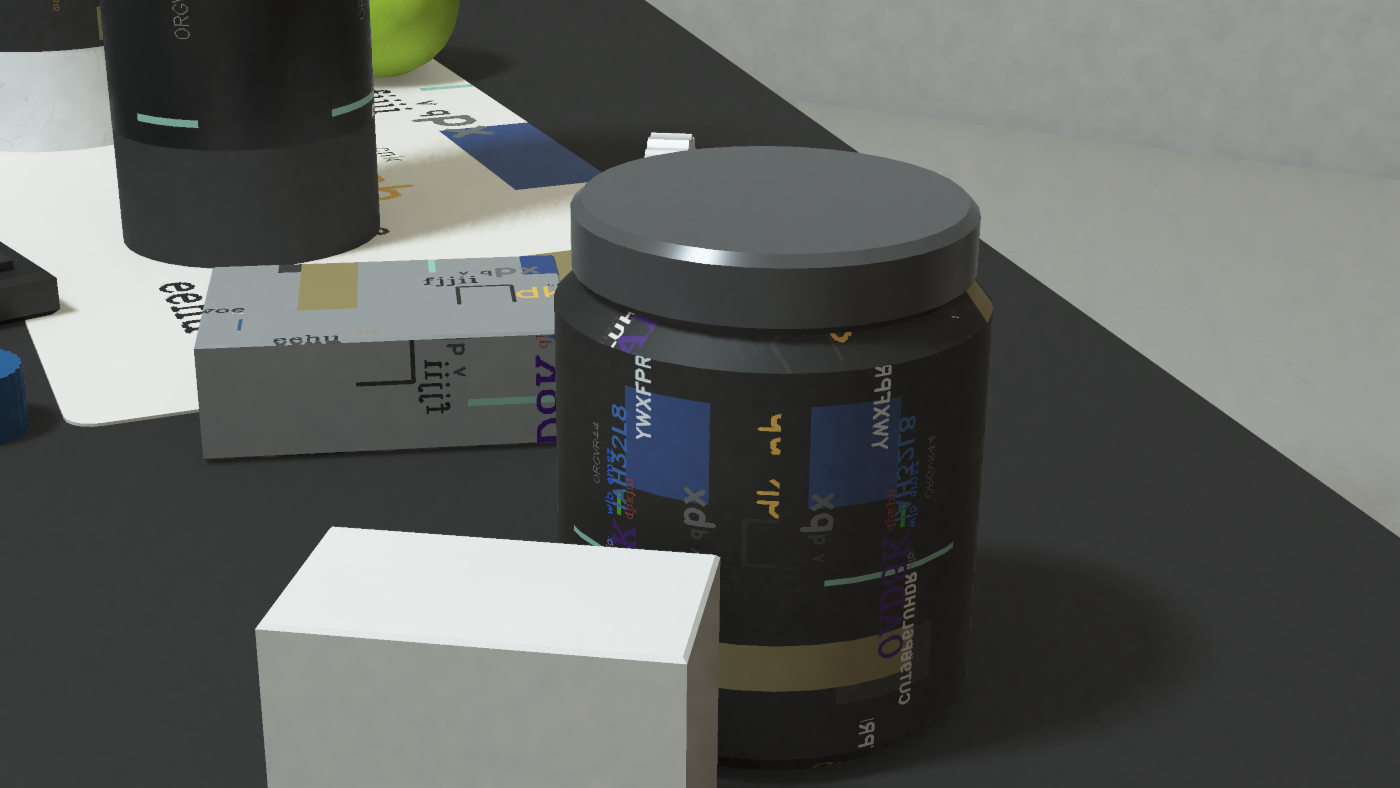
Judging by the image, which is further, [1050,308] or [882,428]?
[1050,308]

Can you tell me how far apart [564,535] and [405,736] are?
0.074 m

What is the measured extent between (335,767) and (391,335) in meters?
0.199

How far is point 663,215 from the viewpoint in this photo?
368 millimetres

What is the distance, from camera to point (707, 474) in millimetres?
358

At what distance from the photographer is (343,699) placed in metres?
0.326

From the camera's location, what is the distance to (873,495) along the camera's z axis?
0.362 m

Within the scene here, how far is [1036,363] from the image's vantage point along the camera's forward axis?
59.2 centimetres

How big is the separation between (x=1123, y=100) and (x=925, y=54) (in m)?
0.451

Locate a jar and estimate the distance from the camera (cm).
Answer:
[787,424], 35.3 cm

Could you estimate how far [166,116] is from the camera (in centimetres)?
64.9

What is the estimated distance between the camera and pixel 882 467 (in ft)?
1.183

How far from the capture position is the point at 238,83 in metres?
0.643

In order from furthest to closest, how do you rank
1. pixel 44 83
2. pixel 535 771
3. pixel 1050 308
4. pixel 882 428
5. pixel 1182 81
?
1. pixel 1182 81
2. pixel 44 83
3. pixel 1050 308
4. pixel 882 428
5. pixel 535 771

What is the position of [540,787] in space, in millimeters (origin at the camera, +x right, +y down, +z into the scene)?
(-26, 64, 327)

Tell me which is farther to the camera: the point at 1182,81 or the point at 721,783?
the point at 1182,81

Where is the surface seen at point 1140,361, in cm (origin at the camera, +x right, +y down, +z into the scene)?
(13.0, -1.0, 59.5)

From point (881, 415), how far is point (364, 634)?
9.9 cm
